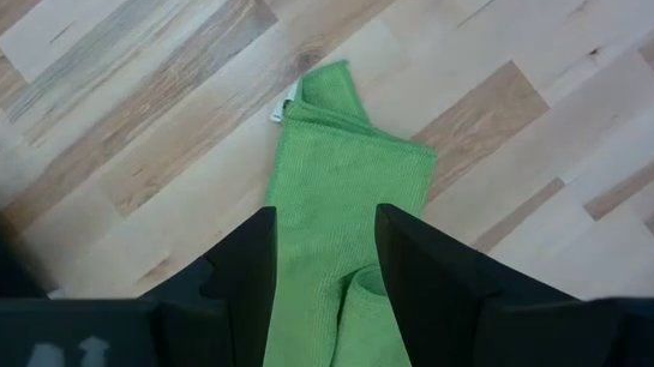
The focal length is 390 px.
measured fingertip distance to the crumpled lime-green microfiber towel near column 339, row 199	17 cm.
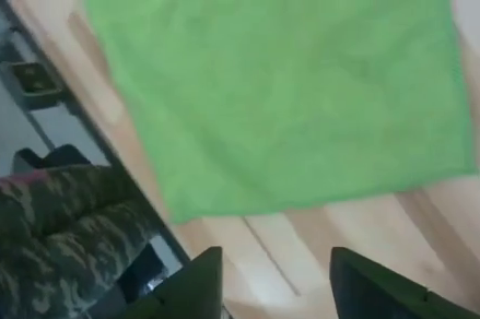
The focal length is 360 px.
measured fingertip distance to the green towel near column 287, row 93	19 cm.
